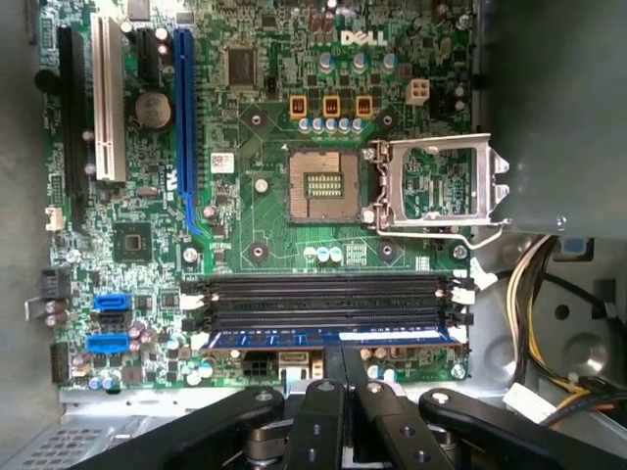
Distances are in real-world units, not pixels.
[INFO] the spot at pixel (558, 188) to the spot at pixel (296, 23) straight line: 0.16 m
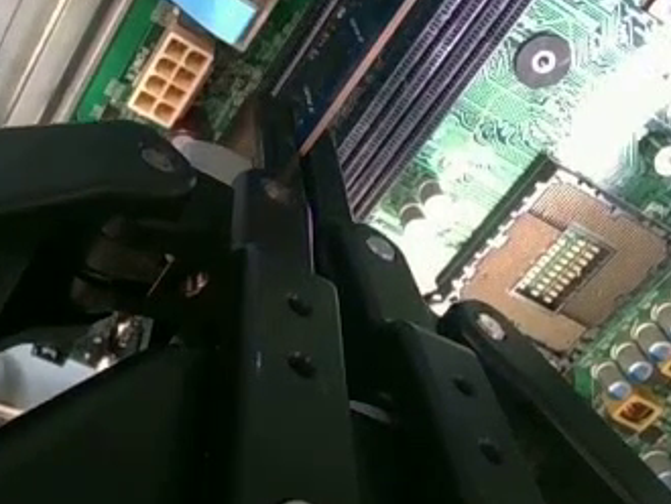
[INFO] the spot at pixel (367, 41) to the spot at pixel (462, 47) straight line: 0.02 m
